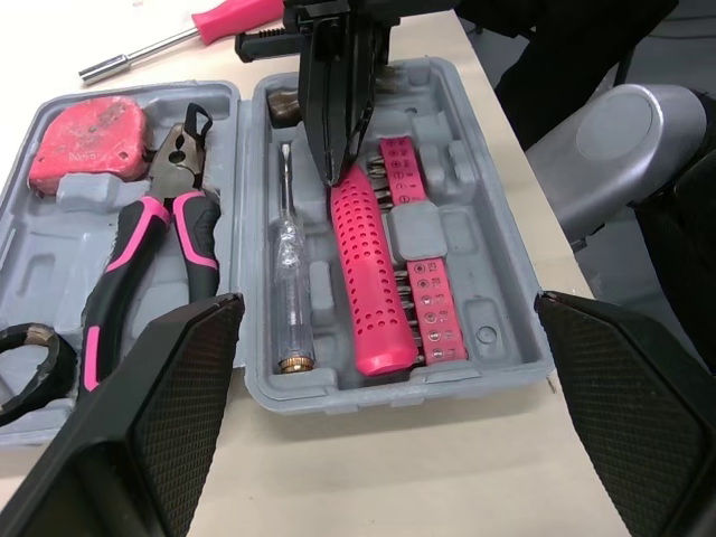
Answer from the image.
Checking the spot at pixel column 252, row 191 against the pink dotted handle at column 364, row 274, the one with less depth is the pink dotted handle at column 364, row 274.
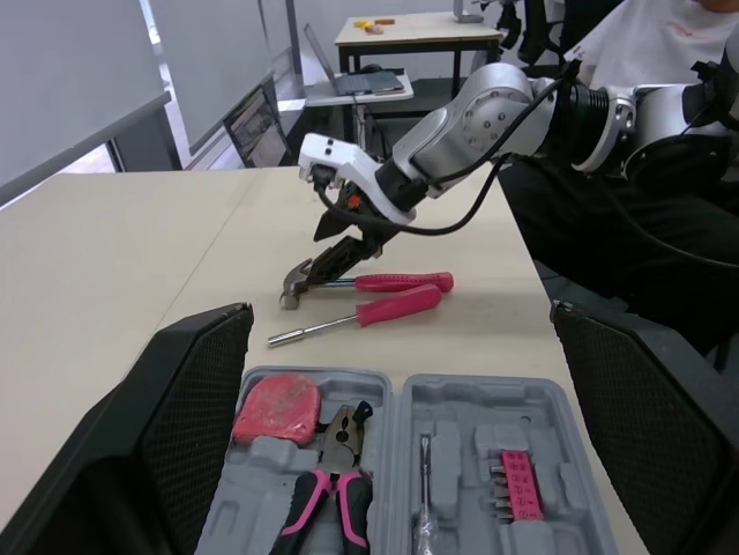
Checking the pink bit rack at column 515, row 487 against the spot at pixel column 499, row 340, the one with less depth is the pink bit rack at column 515, row 487.
